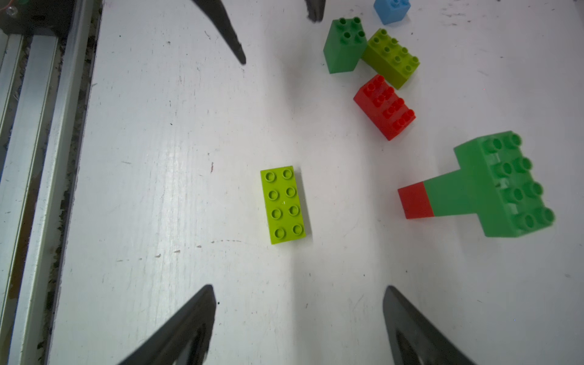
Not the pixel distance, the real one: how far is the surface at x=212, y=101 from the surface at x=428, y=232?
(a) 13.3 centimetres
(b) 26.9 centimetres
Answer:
b
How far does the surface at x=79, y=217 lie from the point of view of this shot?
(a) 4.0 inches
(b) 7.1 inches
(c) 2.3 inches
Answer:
b
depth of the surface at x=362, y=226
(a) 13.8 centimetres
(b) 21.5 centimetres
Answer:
b
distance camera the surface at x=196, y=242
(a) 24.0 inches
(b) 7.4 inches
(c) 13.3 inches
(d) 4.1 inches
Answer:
b
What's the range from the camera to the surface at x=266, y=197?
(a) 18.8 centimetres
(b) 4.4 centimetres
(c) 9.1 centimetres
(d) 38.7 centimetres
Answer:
a
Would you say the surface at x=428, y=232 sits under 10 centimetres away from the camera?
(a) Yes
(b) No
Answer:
b
